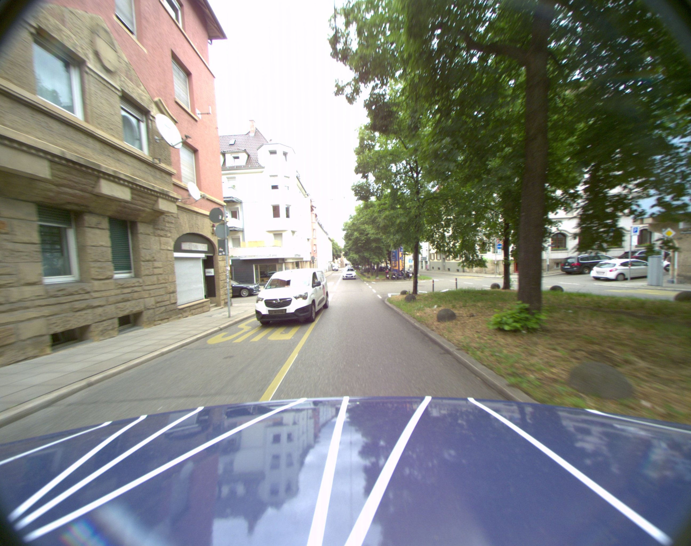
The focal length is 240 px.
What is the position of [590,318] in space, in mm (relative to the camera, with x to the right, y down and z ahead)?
(5535, 964, 5521)

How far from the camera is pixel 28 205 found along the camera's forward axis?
484cm

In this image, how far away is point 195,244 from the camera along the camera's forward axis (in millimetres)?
10428

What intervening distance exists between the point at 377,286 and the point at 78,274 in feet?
59.4

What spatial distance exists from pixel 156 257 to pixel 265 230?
20178 mm

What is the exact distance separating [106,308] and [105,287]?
0.53 metres

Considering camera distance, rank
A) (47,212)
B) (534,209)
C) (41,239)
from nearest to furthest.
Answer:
1. (534,209)
2. (47,212)
3. (41,239)

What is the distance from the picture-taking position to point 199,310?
34.1ft

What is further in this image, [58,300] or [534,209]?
[58,300]

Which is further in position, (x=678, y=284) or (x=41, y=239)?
(x=678, y=284)

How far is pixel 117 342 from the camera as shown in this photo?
6.63 meters

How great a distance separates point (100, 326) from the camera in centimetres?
624

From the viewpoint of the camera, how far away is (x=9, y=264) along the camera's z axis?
461 centimetres

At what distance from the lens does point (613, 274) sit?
17434 mm

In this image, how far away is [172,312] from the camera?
872 centimetres

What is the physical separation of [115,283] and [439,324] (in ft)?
30.3

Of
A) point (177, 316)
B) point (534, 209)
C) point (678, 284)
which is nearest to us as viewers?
point (534, 209)

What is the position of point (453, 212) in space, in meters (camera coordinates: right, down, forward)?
(4.40, -2.59, 10.02)

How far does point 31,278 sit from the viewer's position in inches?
193

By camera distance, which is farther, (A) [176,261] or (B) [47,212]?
(A) [176,261]

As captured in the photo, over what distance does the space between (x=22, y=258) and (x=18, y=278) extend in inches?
16.2

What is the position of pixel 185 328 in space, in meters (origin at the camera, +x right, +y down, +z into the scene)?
(-5.36, 1.75, 8.07)

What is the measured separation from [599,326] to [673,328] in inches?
53.4
